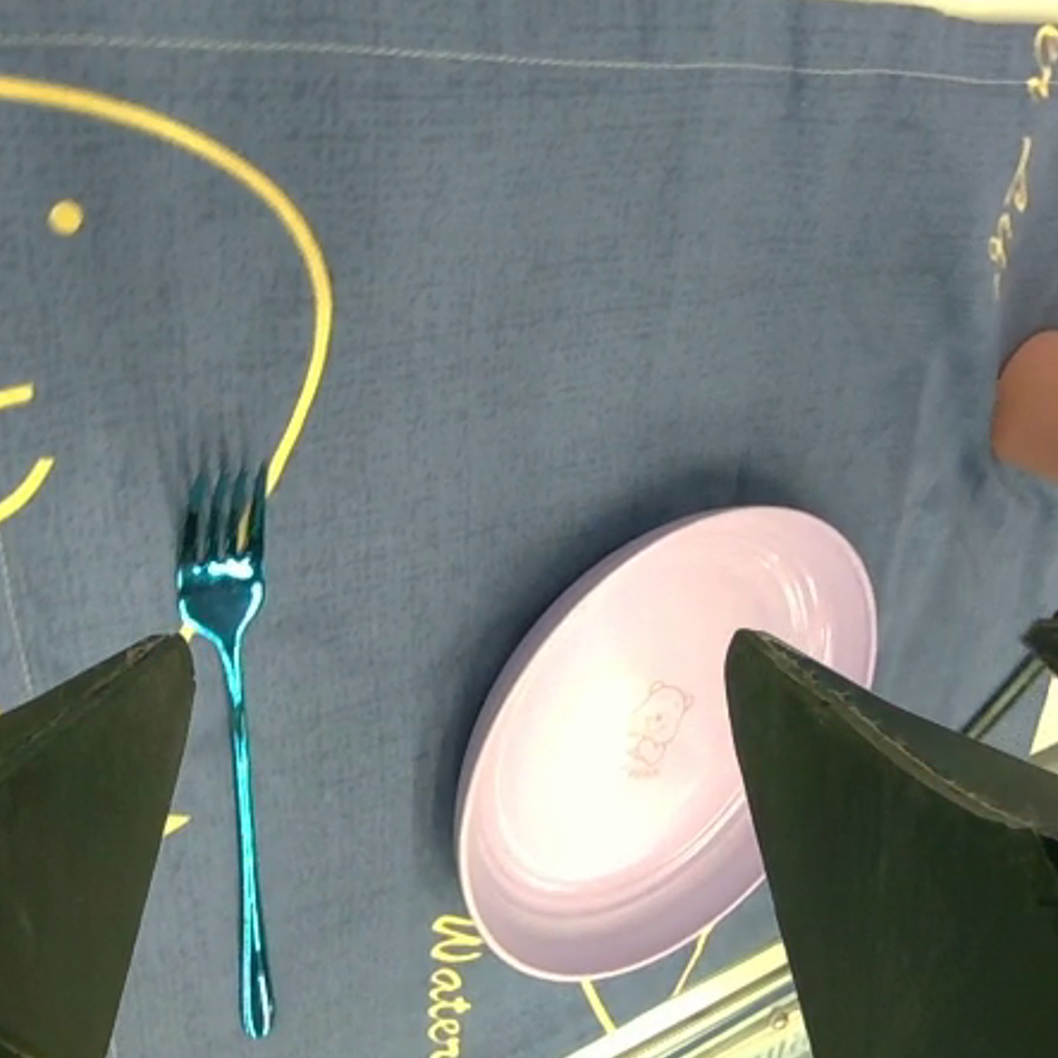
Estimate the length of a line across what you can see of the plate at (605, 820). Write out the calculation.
True size ~ 19.0 cm
Edges: (525, 970), (778, 509)
Size in the image = sqrt((778 - 525)**2 + (970 - 509)**2) = 526 px
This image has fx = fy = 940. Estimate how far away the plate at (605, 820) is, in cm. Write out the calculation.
Depth = focal length * true size / size in the image = 940 * 19.0 / 526 = 34.0 cm
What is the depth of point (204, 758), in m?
0.268
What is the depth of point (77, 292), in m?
0.206
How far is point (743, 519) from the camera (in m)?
0.317
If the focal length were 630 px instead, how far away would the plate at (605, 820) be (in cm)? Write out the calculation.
Depth = focal length * true size / size in the image = 630 * 19.0 / 526 = 22.8 cm
